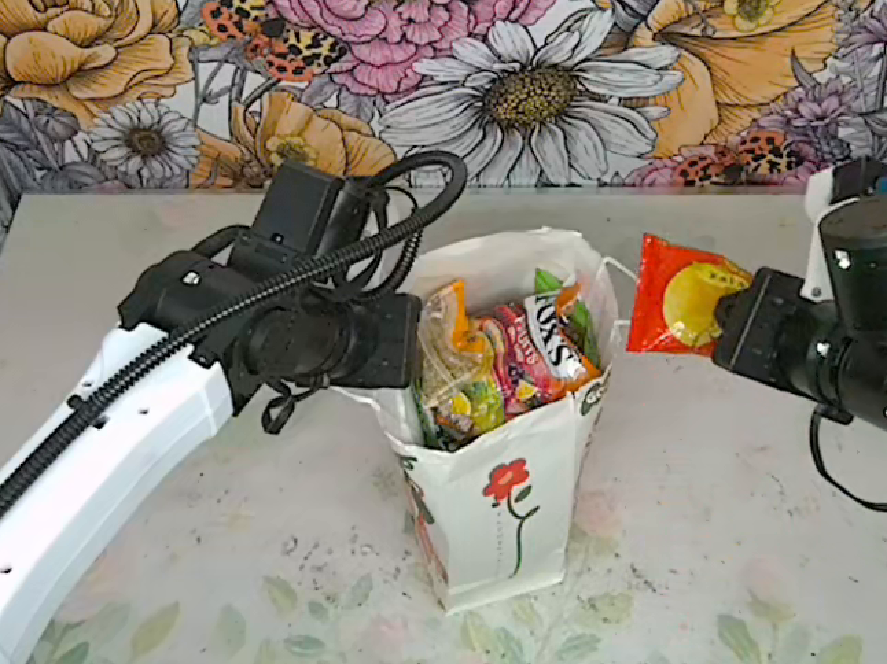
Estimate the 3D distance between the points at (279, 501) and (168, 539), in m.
0.105
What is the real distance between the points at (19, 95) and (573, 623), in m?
0.813
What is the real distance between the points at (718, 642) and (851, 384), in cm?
43.2
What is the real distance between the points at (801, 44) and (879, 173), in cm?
55.9
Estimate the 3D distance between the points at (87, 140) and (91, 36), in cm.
14.9
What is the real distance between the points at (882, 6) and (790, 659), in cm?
66.1
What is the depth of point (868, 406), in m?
0.544
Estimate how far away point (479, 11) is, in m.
1.081
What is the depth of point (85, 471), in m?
0.480
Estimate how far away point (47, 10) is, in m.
1.068
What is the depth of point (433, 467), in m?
0.722
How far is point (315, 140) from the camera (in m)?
1.209
